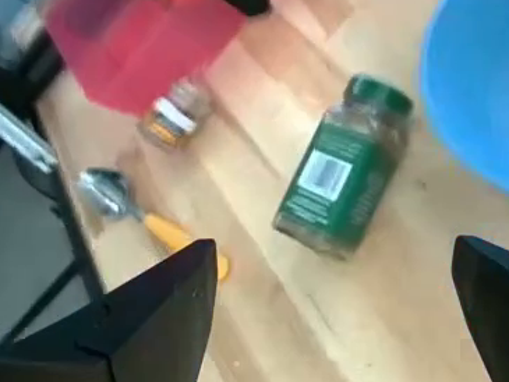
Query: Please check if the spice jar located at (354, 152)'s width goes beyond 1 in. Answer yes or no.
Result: Yes.
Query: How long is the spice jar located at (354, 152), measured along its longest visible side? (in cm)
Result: 10.5 cm.
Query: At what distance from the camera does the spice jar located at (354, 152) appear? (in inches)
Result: 10.4 in.
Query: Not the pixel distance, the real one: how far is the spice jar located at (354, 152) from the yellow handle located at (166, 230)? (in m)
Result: 0.183 m.
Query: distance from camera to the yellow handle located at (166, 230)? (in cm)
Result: 36.9 cm.
